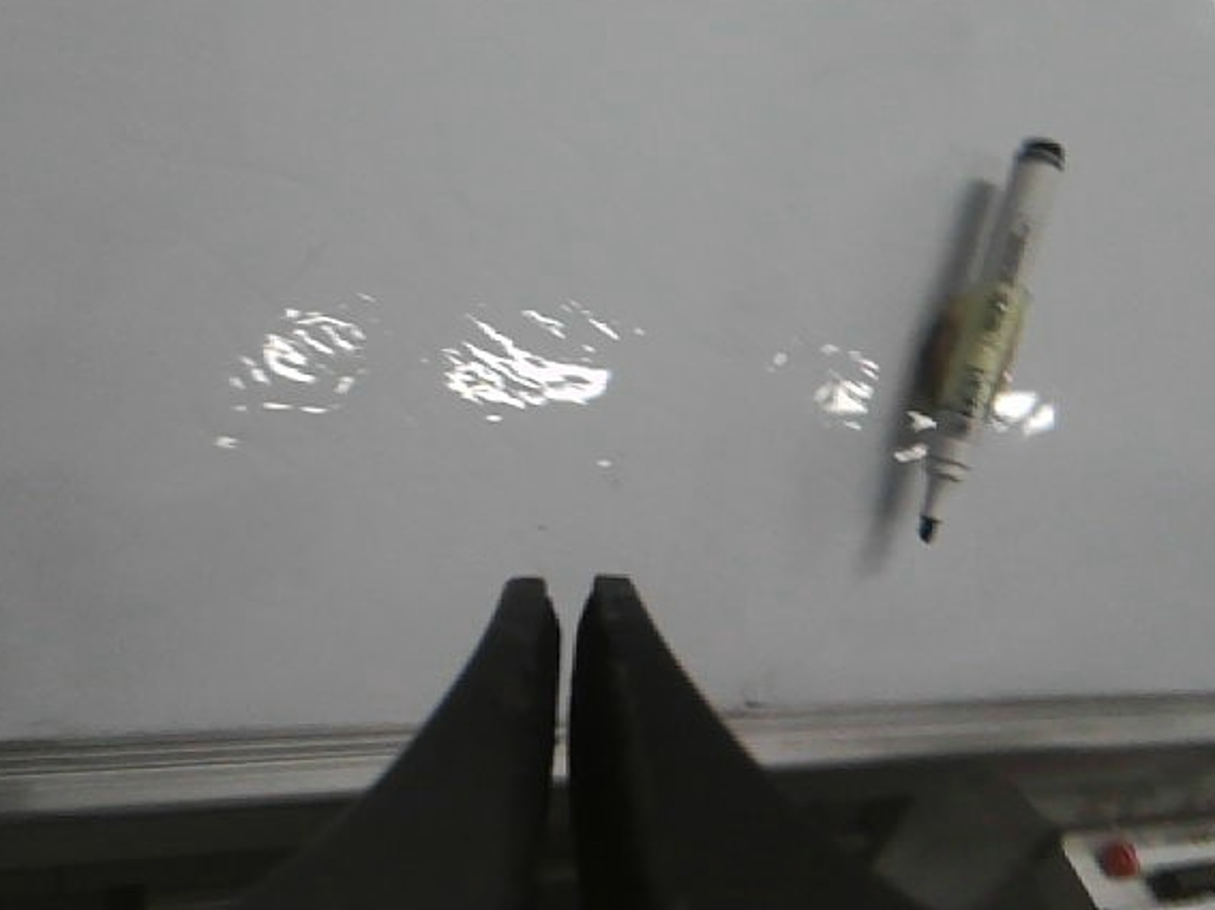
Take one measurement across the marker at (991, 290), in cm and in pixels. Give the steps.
Real size: about 13.2 cm
Endpoints: (921, 539), (1035, 139)
Apparent size = sqrt((1035 - 921)^2 + (539 - 139)^2) = 416 px
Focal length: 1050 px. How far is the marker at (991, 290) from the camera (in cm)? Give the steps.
Distance = focal length * real size / apparent size = 1050 * 13.2 / 416 = 33.3 cm
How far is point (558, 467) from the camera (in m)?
0.300
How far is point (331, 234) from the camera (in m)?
0.276
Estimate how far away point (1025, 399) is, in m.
0.353
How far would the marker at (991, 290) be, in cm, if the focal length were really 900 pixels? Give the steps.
Distance = focal length * real size / apparent size = 900 * 13.2 / 416 = 28.6 cm
